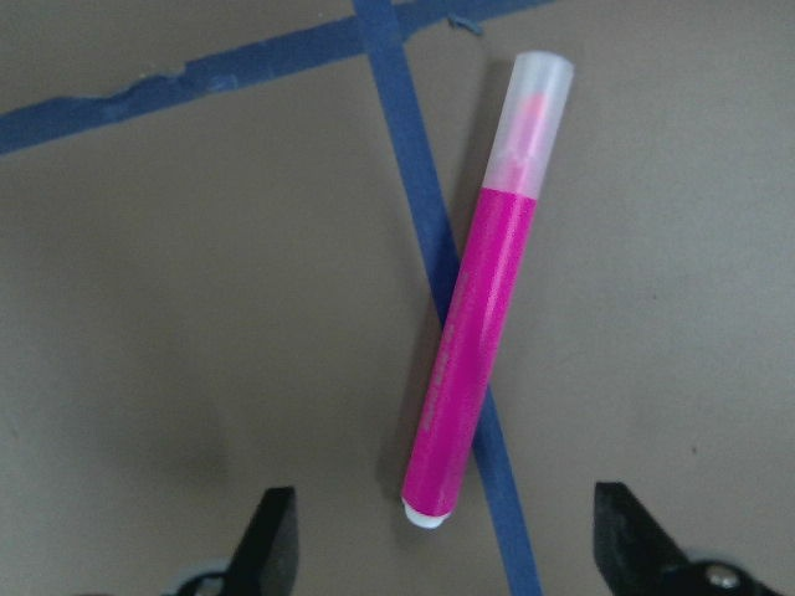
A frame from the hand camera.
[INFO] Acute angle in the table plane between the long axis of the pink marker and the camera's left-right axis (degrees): 76
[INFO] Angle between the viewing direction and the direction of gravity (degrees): 11
